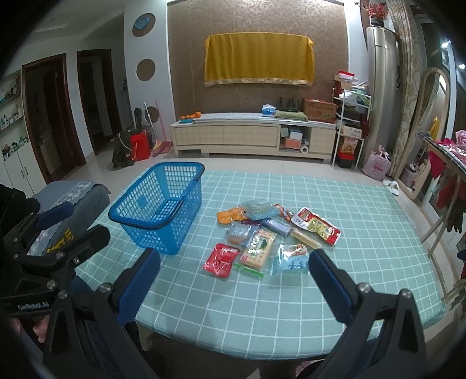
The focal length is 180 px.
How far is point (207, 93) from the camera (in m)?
1.776
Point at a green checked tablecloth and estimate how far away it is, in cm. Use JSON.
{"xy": [262, 306], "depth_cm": 29.1}
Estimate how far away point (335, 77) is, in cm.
135.4
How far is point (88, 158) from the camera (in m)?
2.242
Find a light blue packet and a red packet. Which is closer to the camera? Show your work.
Light blue packet: pixel (293, 261), depth ~ 33.0 cm
Red packet: pixel (221, 259), depth ~ 37.8 cm
Comparison: 33.0 < 37.8
Answer: light blue packet
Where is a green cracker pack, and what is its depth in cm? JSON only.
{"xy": [258, 248], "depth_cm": 38.9}
